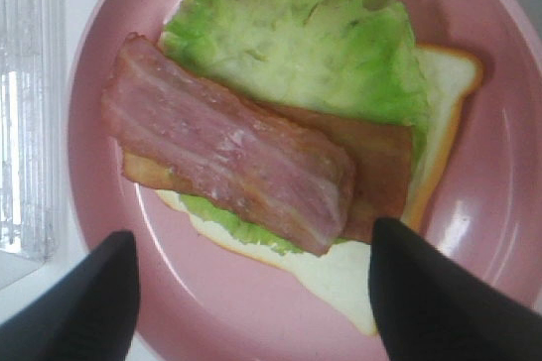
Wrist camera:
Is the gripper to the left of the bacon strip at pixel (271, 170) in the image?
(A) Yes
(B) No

(A) Yes

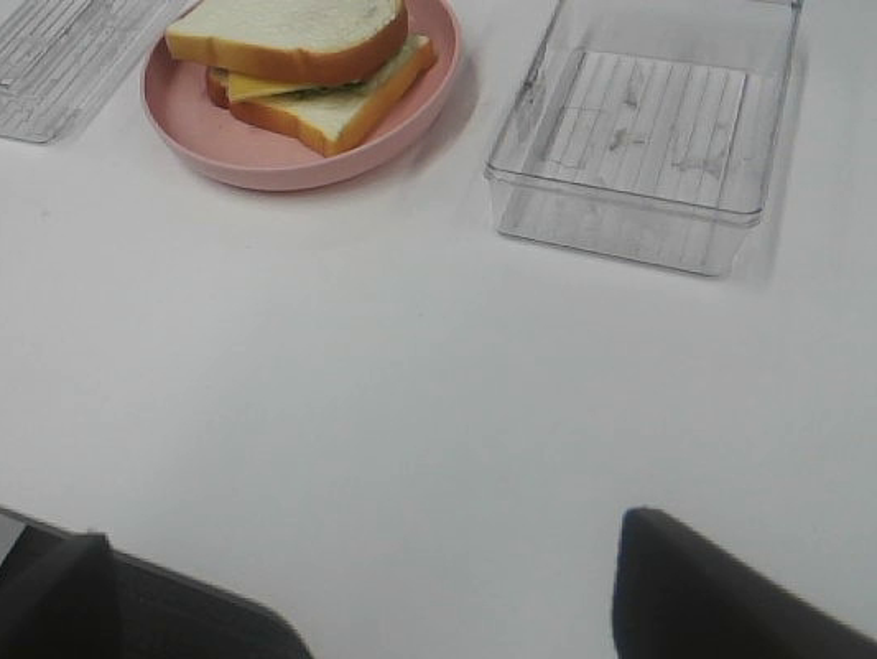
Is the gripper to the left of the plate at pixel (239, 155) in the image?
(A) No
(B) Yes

(A) No

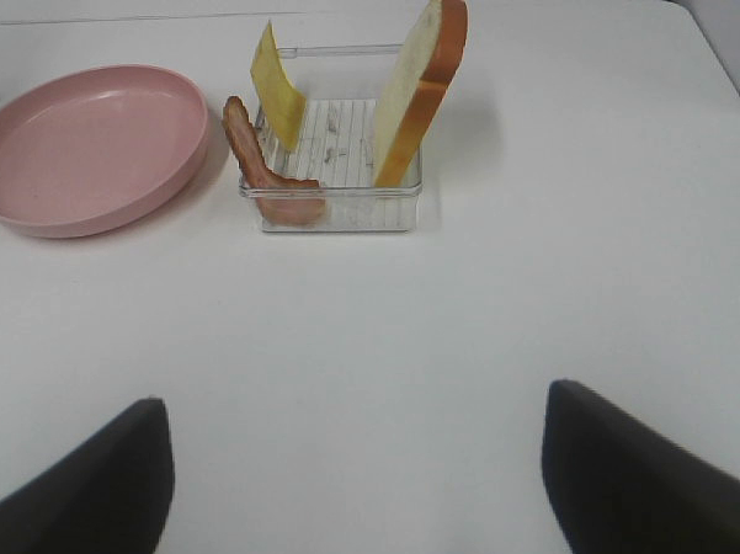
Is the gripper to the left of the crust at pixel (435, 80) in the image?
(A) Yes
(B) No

(A) Yes

